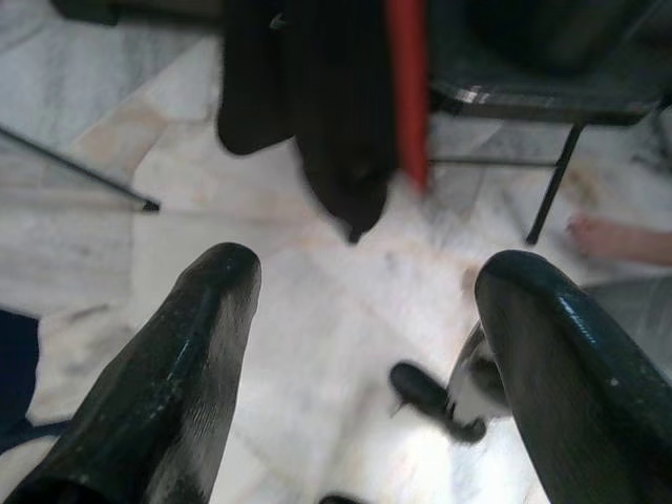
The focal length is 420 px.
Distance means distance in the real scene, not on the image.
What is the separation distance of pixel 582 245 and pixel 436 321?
37.8cm

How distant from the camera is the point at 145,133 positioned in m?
0.896

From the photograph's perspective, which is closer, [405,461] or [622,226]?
[405,461]

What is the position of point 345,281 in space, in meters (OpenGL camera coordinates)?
(0.019, -0.050, -0.824)

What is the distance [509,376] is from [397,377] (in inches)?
27.19

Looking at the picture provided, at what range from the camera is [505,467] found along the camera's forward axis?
28.28 inches

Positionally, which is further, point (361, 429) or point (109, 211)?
point (109, 211)

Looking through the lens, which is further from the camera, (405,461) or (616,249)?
(616,249)

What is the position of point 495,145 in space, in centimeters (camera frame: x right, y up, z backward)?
(39.0, 27.2, -103.2)

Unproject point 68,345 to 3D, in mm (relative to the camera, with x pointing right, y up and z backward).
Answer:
(-456, -152, -719)

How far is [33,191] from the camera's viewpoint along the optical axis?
826mm

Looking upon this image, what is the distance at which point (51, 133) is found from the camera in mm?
869

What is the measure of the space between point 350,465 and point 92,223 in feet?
2.143

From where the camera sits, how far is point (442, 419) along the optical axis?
69.3 cm

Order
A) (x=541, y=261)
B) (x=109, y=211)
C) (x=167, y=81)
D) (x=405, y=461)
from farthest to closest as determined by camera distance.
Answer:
(x=167, y=81) > (x=109, y=211) > (x=405, y=461) > (x=541, y=261)

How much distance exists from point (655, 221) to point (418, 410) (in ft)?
2.439

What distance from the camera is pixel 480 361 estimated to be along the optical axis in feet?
1.412

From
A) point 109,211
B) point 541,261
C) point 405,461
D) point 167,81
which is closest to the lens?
point 541,261

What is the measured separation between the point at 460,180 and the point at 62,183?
2.744 feet

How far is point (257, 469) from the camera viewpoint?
67.5 cm

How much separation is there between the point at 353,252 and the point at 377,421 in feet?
1.046

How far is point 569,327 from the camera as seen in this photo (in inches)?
2.73

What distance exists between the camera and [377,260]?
0.850 m
